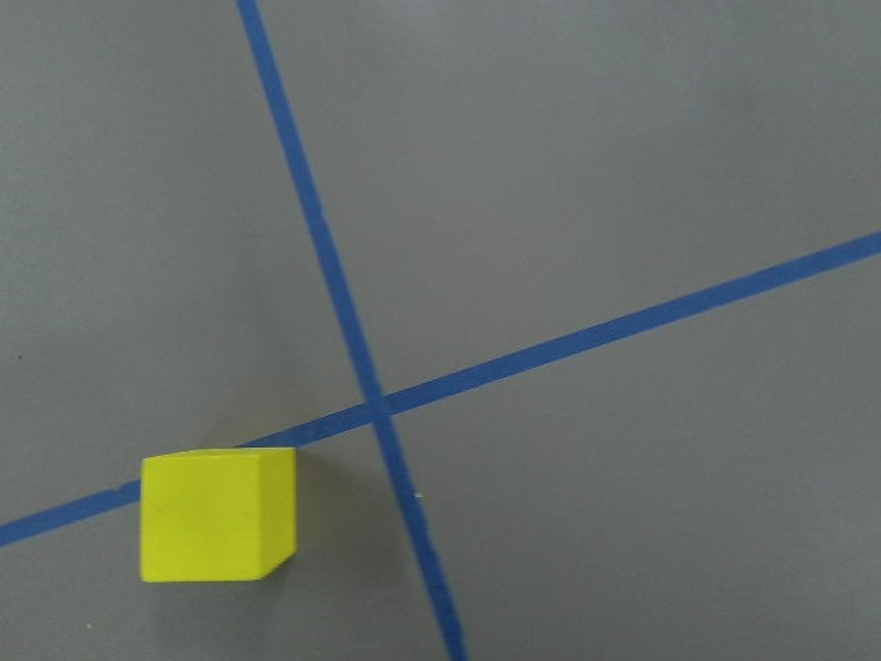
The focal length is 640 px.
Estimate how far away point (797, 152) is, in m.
0.325
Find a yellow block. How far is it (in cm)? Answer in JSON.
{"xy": [218, 508], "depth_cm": 26.4}
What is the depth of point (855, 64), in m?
0.328
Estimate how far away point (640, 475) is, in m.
0.314
